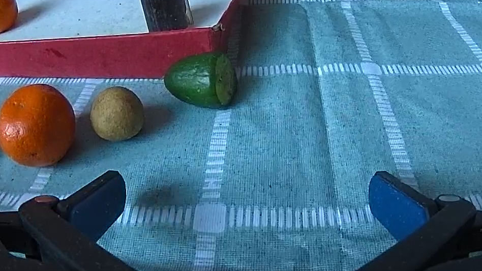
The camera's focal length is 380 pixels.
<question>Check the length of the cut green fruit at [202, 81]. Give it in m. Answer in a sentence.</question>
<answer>Based on the photo, the length of the cut green fruit at [202, 81] is estimated at 0.040 m.</answer>
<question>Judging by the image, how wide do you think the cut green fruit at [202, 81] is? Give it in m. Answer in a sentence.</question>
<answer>The estimated width of the cut green fruit at [202, 81] is 0.028 m.</answer>
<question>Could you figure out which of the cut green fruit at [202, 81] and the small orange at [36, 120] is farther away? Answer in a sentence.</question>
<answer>Between the cut green fruit at [202, 81] and the small orange at [36, 120], the greater distance from the camera belongs to the cut green fruit.</answer>
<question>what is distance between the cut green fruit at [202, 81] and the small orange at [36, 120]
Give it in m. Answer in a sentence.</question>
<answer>The actual distance between the cut green fruit at [202, 81] and the small orange at [36, 120] is close to 0.088 m.</answer>
